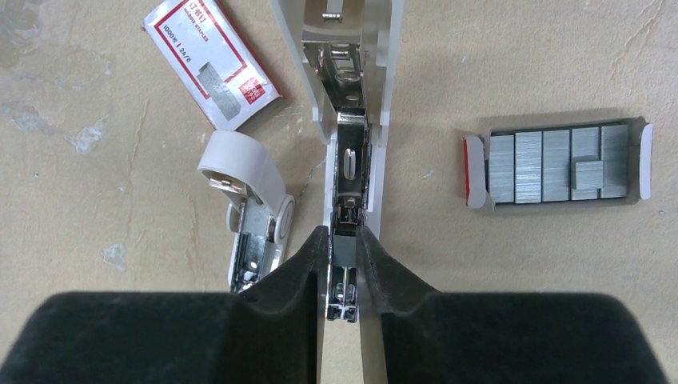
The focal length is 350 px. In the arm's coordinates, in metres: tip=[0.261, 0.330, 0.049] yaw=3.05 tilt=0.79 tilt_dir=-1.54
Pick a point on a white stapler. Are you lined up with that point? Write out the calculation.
White stapler: at (352, 120)
Going straight down, the gripper lands at: (343, 230)
Offset right in the image ≈ 0.006 m
Offset up in the image ≈ 0.046 m
Image right, in the arm's axes = (cos(yaw), sin(yaw)) = (cos(3.05), sin(3.05)) = (-0.996, 0.091)
Image up, in the arm's axes = (-sin(yaw), cos(yaw)) = (-0.091, -0.996)
Move = offset right * image right + offset up * image up = 0.006 * (-0.996, 0.091) + 0.046 * (-0.091, -0.996) = (-0.010, -0.045) m
Goal = tip + move = (0.261, 0.330) + (-0.010, -0.045) = (0.251, 0.285) m
Length of the move = sqrt((-0.010)^2 + (-0.045)^2) = 0.046 m
Lined up (within 0.02 m)? 0.046 >= 0.02, so no
